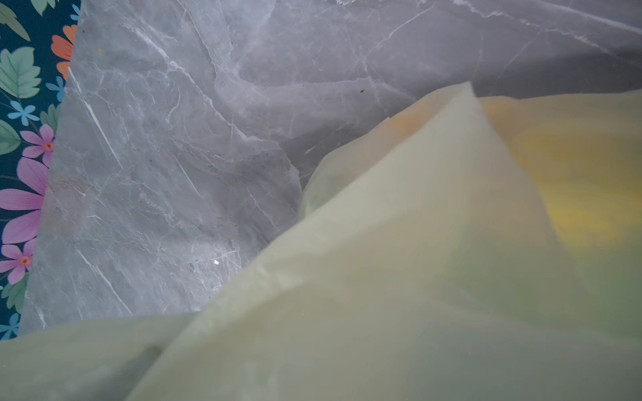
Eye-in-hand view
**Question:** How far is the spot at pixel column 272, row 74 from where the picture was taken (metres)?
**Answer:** 0.236 metres

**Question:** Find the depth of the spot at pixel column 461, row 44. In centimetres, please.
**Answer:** 18.9 centimetres

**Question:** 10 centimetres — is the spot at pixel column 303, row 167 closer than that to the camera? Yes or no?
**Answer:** No

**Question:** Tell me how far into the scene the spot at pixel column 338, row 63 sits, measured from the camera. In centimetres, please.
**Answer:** 21.7 centimetres

